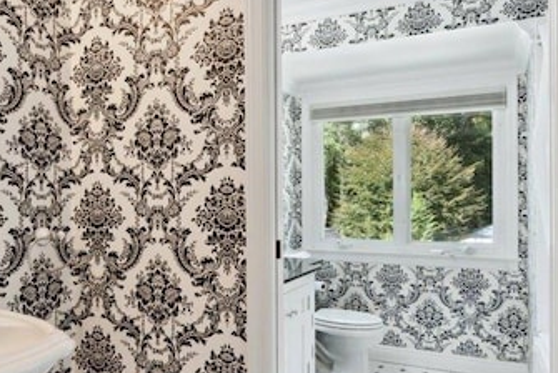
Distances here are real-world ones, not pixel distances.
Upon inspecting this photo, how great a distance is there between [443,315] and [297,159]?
178 cm

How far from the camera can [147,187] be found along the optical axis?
1694mm

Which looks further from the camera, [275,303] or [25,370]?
[275,303]

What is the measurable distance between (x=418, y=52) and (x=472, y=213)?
129 cm

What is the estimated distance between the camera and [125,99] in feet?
5.69

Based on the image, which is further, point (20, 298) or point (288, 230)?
point (288, 230)

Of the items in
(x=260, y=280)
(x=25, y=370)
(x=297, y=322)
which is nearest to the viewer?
(x=25, y=370)

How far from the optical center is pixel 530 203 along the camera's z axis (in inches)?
134

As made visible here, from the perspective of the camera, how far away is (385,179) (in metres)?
4.12

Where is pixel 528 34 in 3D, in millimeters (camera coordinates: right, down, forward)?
(1537, -939, 3174)

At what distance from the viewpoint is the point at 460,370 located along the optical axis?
11.9ft

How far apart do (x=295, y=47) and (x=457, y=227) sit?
1.89 metres

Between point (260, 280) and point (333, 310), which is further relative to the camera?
point (333, 310)

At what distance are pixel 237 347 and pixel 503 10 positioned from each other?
280 centimetres

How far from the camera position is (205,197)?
1.60 m

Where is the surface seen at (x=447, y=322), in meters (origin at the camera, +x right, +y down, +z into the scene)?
(1.27, 1.05, 3.70)

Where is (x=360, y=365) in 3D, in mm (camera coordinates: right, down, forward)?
(565, 1275, 3365)

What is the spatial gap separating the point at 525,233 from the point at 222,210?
2.80 m

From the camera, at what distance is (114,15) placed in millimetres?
1773

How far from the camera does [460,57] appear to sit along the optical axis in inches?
142

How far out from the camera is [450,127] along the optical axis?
3.92m

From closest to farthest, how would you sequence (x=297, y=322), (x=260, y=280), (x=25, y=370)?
(x=25, y=370)
(x=260, y=280)
(x=297, y=322)

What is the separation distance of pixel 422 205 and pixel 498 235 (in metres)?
0.59
